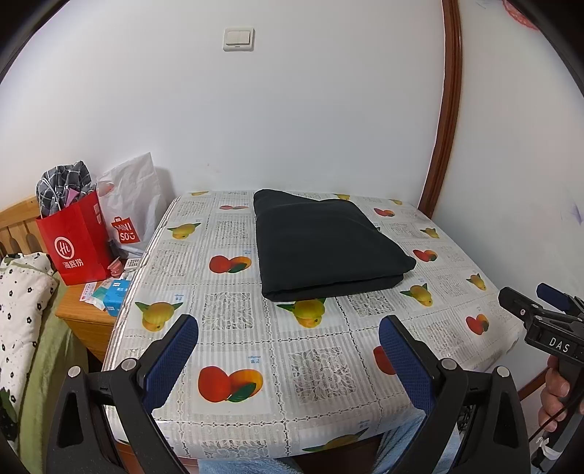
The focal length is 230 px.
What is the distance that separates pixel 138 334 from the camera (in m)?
0.264

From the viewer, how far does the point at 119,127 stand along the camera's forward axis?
1.587 feet

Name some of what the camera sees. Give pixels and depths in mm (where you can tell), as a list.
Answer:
- black garment (325, 248): 378 mm
- light switch (238, 39)
- wooden nightstand (86, 317)
- tablecloth (318, 368): 264 mm
- white shopping bag (133, 204): 530 mm
- red paper bag (75, 244)

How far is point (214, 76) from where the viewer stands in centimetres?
47.2

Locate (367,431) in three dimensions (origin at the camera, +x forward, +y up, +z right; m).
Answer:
(0.198, -0.220, 0.096)

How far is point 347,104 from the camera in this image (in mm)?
570

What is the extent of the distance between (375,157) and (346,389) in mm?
714

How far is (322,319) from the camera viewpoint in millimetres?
331

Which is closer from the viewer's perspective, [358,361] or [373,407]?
[373,407]

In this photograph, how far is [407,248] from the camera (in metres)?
0.522

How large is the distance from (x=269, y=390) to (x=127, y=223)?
0.602 m

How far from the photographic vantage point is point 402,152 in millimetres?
686

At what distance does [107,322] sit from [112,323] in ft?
0.062

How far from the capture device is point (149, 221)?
592mm

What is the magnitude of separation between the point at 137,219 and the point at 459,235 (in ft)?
3.750

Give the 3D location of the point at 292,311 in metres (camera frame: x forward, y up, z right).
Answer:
(0.342, -0.092, 0.006)

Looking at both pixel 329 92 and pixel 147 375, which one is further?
pixel 329 92

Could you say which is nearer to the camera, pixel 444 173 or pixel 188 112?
pixel 188 112
